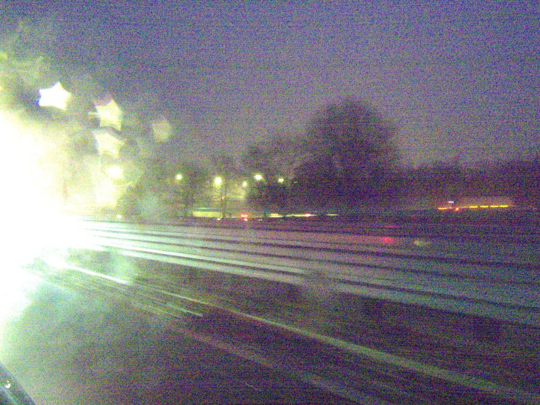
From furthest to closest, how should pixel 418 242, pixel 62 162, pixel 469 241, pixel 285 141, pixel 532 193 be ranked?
pixel 532 193
pixel 62 162
pixel 285 141
pixel 418 242
pixel 469 241

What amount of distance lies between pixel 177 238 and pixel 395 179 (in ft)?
106

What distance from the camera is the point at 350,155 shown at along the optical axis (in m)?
36.9

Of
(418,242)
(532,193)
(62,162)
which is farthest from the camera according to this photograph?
(532,193)

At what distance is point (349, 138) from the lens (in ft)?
117

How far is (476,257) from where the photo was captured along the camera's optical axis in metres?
2.86

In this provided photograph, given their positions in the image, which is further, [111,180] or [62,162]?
[111,180]

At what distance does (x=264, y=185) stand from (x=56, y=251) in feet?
88.9

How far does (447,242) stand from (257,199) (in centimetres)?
3664

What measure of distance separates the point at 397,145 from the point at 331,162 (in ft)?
21.6

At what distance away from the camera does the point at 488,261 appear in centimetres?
280

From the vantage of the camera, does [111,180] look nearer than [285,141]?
No

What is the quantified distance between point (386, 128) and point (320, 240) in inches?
1299

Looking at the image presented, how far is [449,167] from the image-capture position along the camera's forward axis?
62.1 meters

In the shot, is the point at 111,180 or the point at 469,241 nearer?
the point at 469,241

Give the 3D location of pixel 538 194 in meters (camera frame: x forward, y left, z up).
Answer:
(57.64, -45.05, 1.28)

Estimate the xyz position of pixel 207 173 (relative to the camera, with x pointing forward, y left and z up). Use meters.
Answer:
(53.43, 10.00, 4.46)

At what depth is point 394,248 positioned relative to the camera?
3251 mm

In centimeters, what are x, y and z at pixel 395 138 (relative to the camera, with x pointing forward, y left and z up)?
(3179, -1176, 581)

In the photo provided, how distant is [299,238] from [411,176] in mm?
32412

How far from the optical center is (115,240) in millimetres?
6633

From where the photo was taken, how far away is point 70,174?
46.7 meters

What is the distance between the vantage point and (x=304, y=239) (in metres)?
3.85
